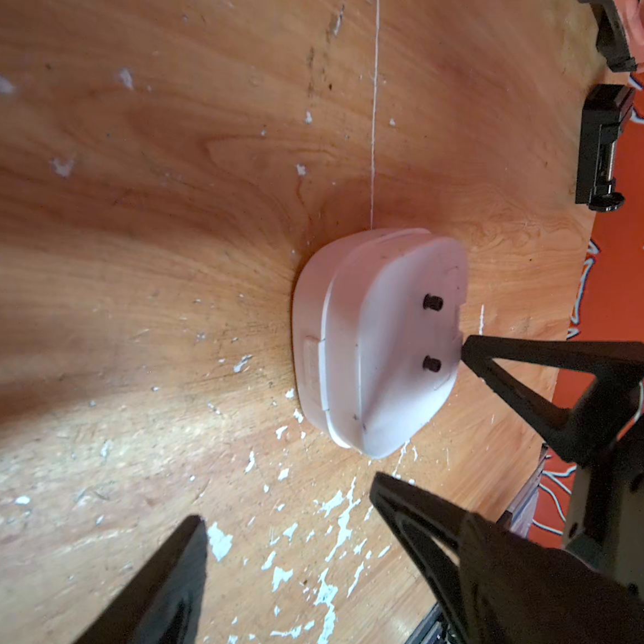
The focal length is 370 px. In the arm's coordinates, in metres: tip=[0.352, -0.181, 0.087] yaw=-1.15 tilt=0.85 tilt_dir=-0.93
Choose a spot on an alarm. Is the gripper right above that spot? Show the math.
Alarm: at (375, 345)
Spot straight below the gripper: (200, 430)
Error right in the image ≈ 0.060 m
Error up in the image ≈ 0.022 m
Image right, in the arm's axes = (cos(yaw), sin(yaw)) = (cos(-1.15), sin(-1.15)) = (0.408, -0.913)
Image up, in the arm's axes = (-sin(yaw), cos(yaw)) = (0.913, 0.408)
Move = error right · image right + error up · image up = 0.060 · (0.408, -0.913) + 0.022 · (0.913, 0.408) = (0.045, -0.046) m
Goal = tip + move = (0.352, -0.181) + (0.045, -0.046) = (0.397, -0.227) m
Distance to move = √(0.045² + (-0.046)²) = 0.064 m
Lined up (within 0.02 m)? 0.064 ≥ 0.02, so no
